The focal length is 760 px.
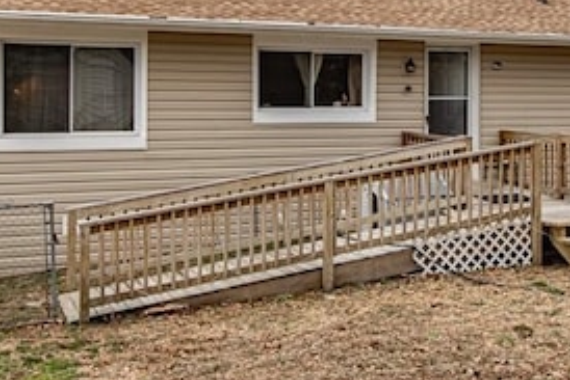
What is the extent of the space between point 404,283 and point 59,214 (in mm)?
3938

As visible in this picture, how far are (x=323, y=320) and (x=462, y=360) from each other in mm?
1437

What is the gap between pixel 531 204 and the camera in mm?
7948

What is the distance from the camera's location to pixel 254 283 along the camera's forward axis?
7.15m

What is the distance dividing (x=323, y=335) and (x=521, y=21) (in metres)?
6.45

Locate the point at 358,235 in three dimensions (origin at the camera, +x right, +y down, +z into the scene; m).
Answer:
(0.74, 0.45, 7.57)

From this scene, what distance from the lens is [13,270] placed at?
866 centimetres

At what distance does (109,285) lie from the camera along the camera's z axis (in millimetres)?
7050

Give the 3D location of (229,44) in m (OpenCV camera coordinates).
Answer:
(-0.66, -1.76, 9.12)

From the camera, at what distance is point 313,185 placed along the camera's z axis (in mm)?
7090

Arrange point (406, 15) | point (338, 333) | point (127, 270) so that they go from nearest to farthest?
1. point (338, 333)
2. point (127, 270)
3. point (406, 15)

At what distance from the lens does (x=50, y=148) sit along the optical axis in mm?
8532

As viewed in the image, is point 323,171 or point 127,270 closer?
point 127,270

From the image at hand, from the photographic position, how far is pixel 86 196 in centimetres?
873

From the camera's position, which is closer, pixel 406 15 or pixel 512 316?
pixel 512 316

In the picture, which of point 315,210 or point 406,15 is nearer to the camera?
point 315,210

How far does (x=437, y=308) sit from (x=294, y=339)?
4.51 ft

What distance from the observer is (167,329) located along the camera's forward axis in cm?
639

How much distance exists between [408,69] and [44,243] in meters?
4.97

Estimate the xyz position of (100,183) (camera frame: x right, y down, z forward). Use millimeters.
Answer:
(-2054, -89, 8782)

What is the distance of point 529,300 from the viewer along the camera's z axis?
6.63m

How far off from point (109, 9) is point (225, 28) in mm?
1313

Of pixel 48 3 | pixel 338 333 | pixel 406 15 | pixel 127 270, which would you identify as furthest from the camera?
pixel 406 15
